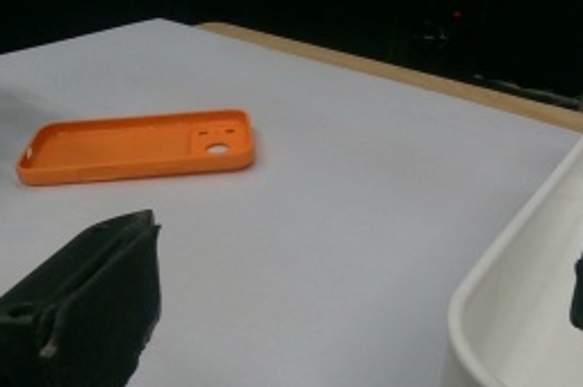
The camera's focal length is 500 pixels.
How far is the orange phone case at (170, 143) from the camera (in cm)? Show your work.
Actual size ≈ 15.5 cm
Endpoints: (22, 155), (252, 138)
Size in the image = √((252 - 22)² + (155 - 138)²) = 231 px
Distance from the camera = focal length · actual size / size in the image = 500 · 15.5 / 231 = 33.5 cm
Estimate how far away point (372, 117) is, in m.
0.41
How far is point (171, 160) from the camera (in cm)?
32.1
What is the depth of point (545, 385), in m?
0.20
